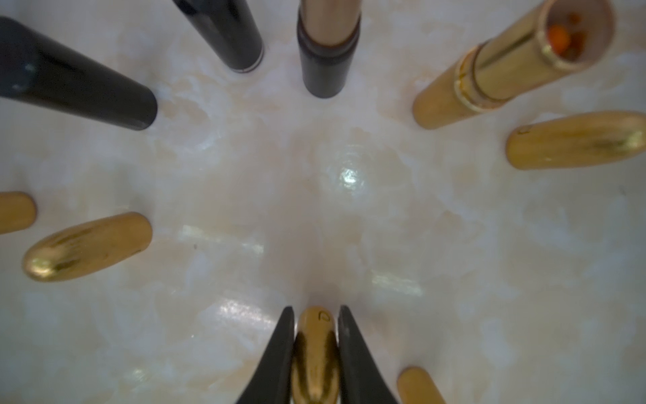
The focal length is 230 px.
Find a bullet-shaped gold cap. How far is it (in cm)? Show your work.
Position in the image: (316, 346)
Edges: (294, 355), (337, 355)
Size in the image = 337 - 294 = 43 px
True size ~ 1.5 cm
Depth = focal length * true size / size in the image = 230 * 1.5 / 43 = 8.0 cm
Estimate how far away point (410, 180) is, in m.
0.108
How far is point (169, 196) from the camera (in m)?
0.108
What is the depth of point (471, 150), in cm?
10.7
